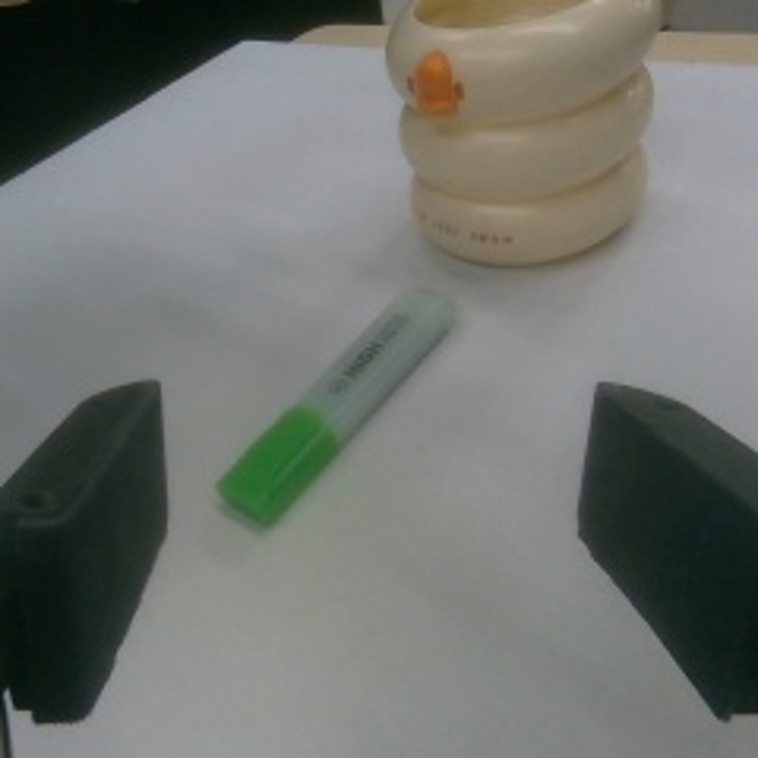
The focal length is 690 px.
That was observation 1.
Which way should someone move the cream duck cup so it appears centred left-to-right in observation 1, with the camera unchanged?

left

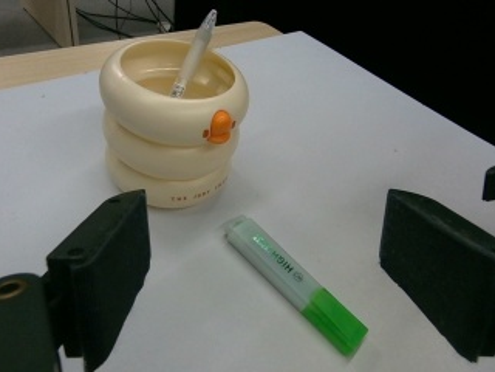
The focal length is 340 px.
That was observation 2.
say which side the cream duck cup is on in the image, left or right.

left

